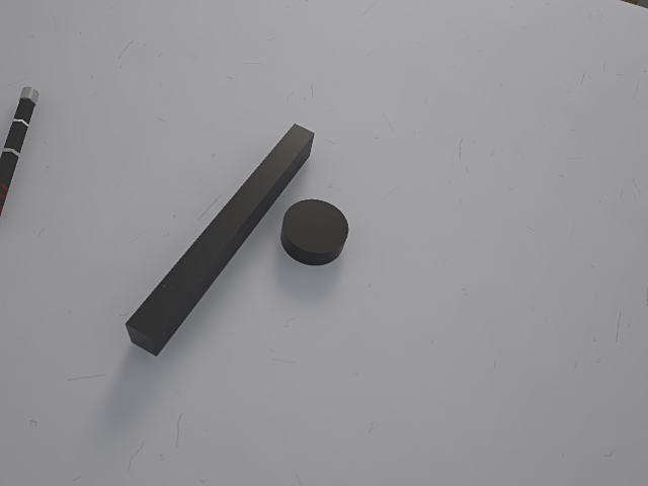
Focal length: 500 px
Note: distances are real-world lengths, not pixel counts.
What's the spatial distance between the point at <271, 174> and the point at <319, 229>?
4.8 cm

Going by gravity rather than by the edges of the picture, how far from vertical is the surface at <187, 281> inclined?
89°

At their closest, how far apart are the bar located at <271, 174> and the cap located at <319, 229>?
1.5 cm

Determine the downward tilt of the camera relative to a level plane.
54°

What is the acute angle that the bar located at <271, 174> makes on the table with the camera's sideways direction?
64°

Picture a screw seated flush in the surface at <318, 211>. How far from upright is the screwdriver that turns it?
0°

